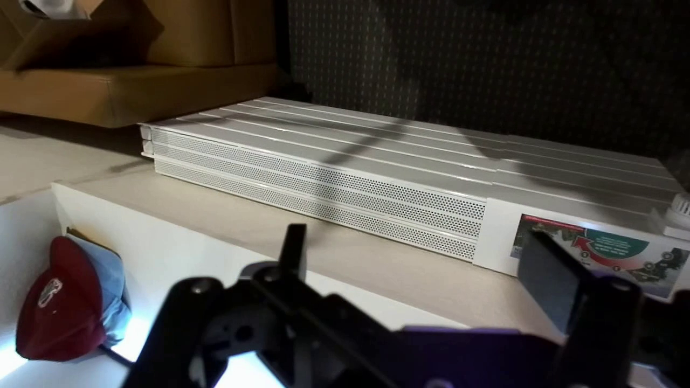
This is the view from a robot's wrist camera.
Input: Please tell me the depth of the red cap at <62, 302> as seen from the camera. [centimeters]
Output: The red cap at <62, 302> lies at roughly 73.2 centimeters from the camera.
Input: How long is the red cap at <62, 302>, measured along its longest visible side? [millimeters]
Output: The estimated length of the red cap at <62, 302> is 227 millimeters.
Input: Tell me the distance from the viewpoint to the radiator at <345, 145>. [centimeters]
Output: The depth of the radiator at <345, 145> is 80.3 centimeters.
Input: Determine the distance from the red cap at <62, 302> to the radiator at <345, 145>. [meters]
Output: As the crow flies, the red cap at <62, 302> to the radiator at <345, 145> is 0.606 meters.
